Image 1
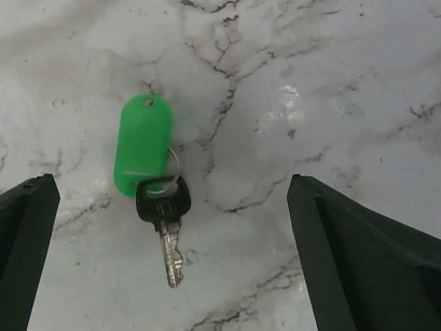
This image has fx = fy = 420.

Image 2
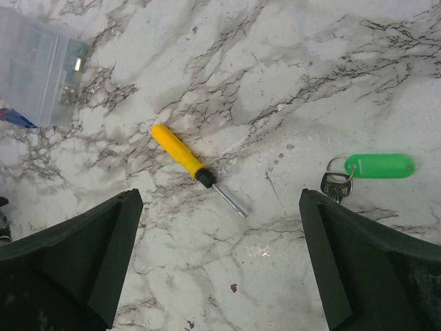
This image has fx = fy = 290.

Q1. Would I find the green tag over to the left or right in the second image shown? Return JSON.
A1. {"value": "right"}

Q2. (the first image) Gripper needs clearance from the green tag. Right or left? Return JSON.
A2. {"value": "right"}

